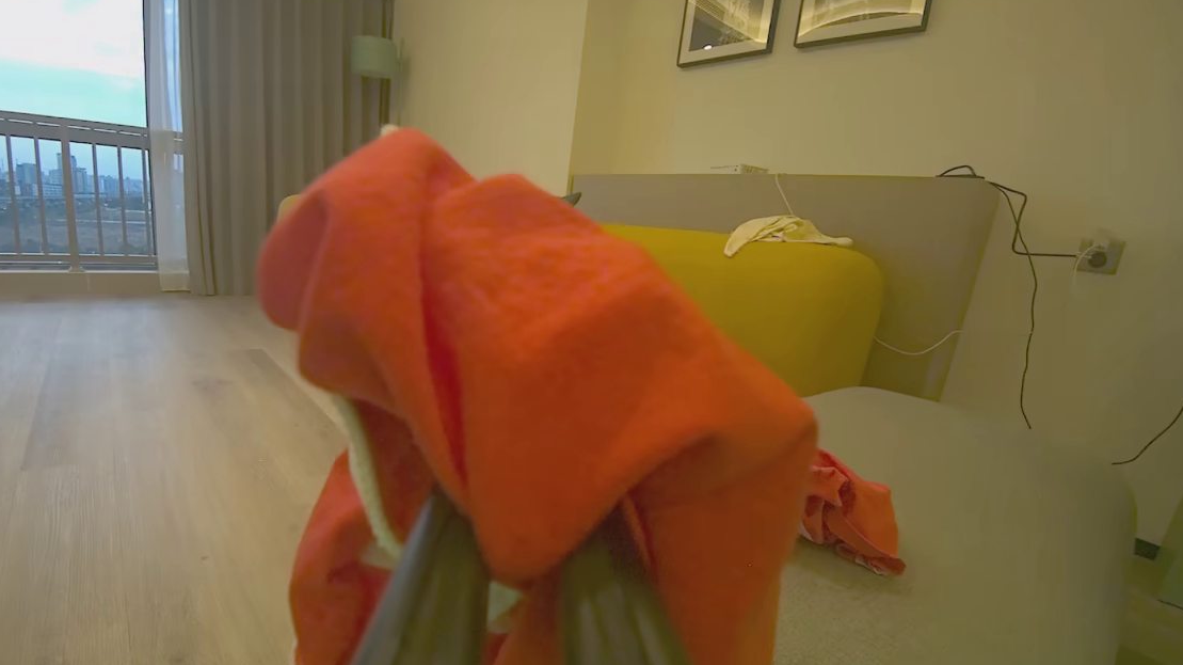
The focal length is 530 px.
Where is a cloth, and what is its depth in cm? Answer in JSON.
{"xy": [850, 515], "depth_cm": 46.5}
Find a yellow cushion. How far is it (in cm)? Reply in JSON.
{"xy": [788, 296], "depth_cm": 134.4}
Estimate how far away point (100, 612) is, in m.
0.791
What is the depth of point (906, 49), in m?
1.559
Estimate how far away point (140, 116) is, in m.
2.829
